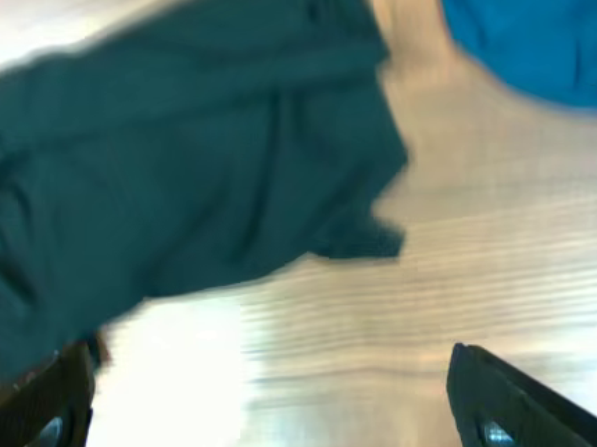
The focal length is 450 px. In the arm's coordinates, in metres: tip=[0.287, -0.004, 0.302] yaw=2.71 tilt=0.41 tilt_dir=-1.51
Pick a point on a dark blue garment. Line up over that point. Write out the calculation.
Dark blue garment: pixel (594, 25)
Going straight down, the gripper lands at: (354, 215)
Error right in the picture ≈ 0.176 m
Error up in the picture ≈ 0.148 m
Picture right, in the arm's axes = (cos(yaw), sin(yaw)) = (cos(2.71), sin(2.71)) = (-0.908, 0.418)
Picture up, in the arm's axes = (-sin(yaw), cos(yaw)) = (-0.418, -0.908)
Move = error right × picture right + error up × picture up = 0.176 × (-0.908, 0.418) + 0.148 × (-0.418, -0.908) = (-0.222, -0.061) m
Target = tip + move = (0.287, -0.004) + (-0.222, -0.061) = (0.065, -0.065) m
Distance to move = √((-0.222)² + (-0.061)²) = 0.230 m
Already lined up (within 0.02 m)? 0.230 ≥ 0.02, so no
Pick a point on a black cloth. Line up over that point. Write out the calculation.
Black cloth: pixel (171, 157)
Going straight down, the gripper lands at: (354, 215)
Error right in the picture ≈ -0.178 m
Error up in the picture ≈ 0.052 m
Picture right, in the arm's axes = (cos(yaw), sin(yaw)) = (cos(2.71), sin(2.71)) = (-0.908, 0.418)
Picture up, in the arm's axes = (-sin(yaw), cos(yaw)) = (-0.418, -0.908)
Move = error right × picture right + error up × picture up = -0.178 × (-0.908, 0.418) + 0.052 × (-0.418, -0.908) = (0.140, -0.122) m
Target = tip + move = (0.287, -0.004) + (0.140, -0.122) = (0.427, -0.126) m
Distance to move = √(0.140² + (-0.122)²) = 0.186 m
Already lined up (within 0.02 m)? 0.186 ≥ 0.02, so no
